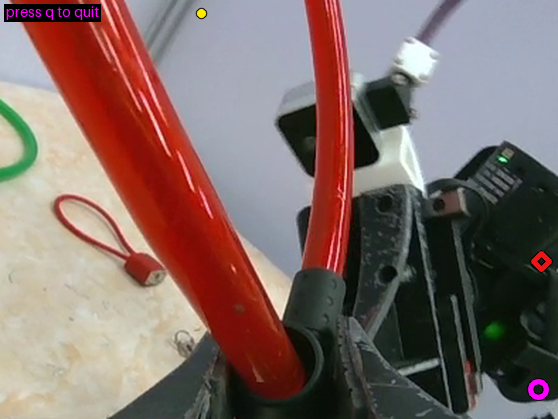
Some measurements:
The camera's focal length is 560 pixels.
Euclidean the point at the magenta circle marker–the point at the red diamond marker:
7.8 cm.
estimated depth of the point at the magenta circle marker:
31.3 cm.
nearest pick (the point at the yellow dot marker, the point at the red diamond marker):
The point at the red diamond marker.
